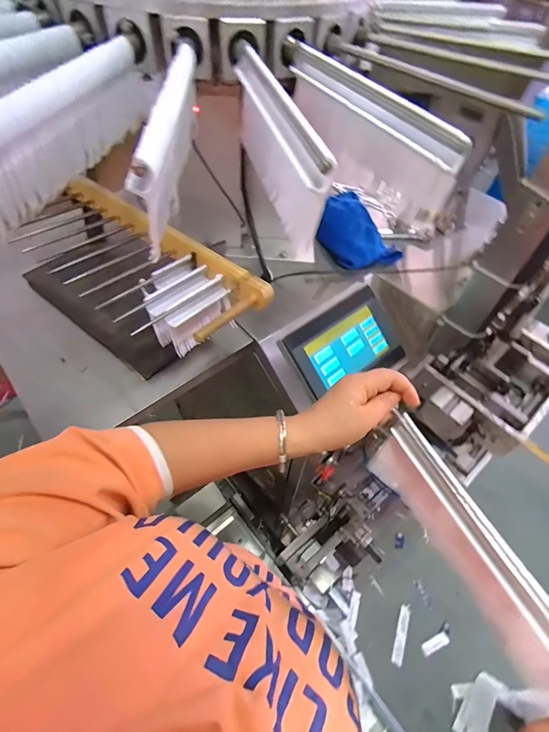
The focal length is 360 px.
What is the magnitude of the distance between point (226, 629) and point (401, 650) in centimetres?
121.3

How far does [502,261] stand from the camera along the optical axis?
484 mm

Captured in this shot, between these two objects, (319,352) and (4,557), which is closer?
(4,557)

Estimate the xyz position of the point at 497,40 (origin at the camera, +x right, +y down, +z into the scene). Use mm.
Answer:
(293, -429, 480)

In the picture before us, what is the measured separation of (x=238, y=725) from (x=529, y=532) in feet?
5.378

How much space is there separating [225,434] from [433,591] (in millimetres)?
1256

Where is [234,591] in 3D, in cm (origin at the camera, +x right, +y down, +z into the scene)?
(-3.1, 17.5, 28.3)

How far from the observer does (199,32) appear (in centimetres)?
32.5

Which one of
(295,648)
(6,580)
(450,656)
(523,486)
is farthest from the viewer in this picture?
(523,486)

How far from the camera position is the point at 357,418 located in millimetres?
342

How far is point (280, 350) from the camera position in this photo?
553mm

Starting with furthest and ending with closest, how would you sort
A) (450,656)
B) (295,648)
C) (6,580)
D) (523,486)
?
(523,486), (450,656), (295,648), (6,580)

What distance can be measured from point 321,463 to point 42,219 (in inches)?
24.55

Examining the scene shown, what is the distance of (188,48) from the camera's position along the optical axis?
0.326m

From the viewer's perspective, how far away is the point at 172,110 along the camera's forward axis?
267 millimetres

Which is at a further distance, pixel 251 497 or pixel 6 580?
pixel 251 497

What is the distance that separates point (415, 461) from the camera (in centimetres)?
35.2

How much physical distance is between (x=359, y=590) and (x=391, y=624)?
132mm

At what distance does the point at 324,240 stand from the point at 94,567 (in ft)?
2.003

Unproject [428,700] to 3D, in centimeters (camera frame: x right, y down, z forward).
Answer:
(44.9, 97.5, 106.5)

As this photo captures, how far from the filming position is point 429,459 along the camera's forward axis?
341 millimetres

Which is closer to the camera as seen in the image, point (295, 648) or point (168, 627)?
point (168, 627)

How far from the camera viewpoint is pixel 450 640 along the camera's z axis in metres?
1.148
